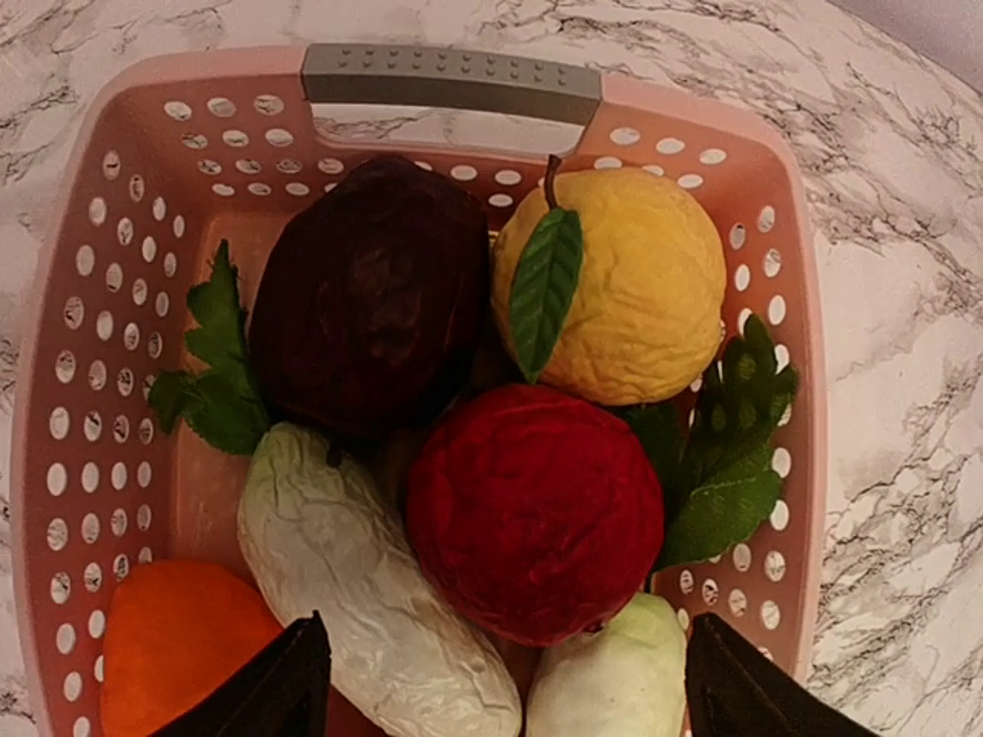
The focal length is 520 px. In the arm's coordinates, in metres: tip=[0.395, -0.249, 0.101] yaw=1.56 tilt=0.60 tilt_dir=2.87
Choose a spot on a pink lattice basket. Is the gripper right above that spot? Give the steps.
Pink lattice basket: pixel (92, 307)
Spot straight below the gripper: (489, 614)
Offset right in the image ≈ -0.112 m
Offset up in the image ≈ 0.078 m
Image right, in the arm's axes = (cos(yaw), sin(yaw)) = (cos(1.56), sin(1.56)) = (0.011, 1.000)
Image up, in the arm's axes = (-sin(yaw), cos(yaw)) = (-1.000, 0.011)
Move = offset right * image right + offset up * image up = -0.112 * (0.011, 1.000) + 0.078 * (-1.000, 0.011) = (-0.079, -0.111) m
Target = tip + move = (0.395, -0.249) + (-0.079, -0.111) = (0.316, -0.360) m
Distance to move = sqrt((-0.079)^2 + (-0.111)^2) = 0.136 m
Lined up (within 0.02 m)? 0.136 >= 0.02, so no
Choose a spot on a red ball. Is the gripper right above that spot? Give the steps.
Red ball: pixel (530, 516)
Spot straight below the gripper: (489, 614)
Offset right in the image ≈ 0.010 m
Offset up in the image ≈ 0.025 m
Image right, in the arm's axes = (cos(yaw), sin(yaw)) = (cos(1.56), sin(1.56)) = (0.011, 1.000)
Image up, in the arm's axes = (-sin(yaw), cos(yaw)) = (-1.000, 0.011)
Move = offset right * image right + offset up * image up = 0.010 * (0.011, 1.000) + 0.025 * (-1.000, 0.011) = (-0.025, 0.010) m
Target = tip + move = (0.395, -0.249) + (-0.025, 0.010) = (0.370, -0.239) m
Distance to move = sqrt((-0.025)^2 + 0.010^2) = 0.027 m
Lined up (within 0.02 m)? 0.027 >= 0.02, so no
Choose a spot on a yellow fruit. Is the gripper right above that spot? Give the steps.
Yellow fruit: pixel (632, 284)
Spot straight below the gripper: (489, 614)
Offset right in the image ≈ 0.035 m
Offset up in the image ≈ 0.079 m
Image right, in the arm's axes = (cos(yaw), sin(yaw)) = (cos(1.56), sin(1.56)) = (0.011, 1.000)
Image up, in the arm's axes = (-sin(yaw), cos(yaw)) = (-1.000, 0.011)
Move = offset right * image right + offset up * image up = 0.035 * (0.011, 1.000) + 0.079 * (-1.000, 0.011) = (-0.079, 0.036) m
Target = tip + move = (0.395, -0.249) + (-0.079, 0.036) = (0.316, -0.213) m
Distance to move = sqrt((-0.079)^2 + 0.036^2) = 0.087 m
Lined up (within 0.02 m)? 0.087 >= 0.02, so no
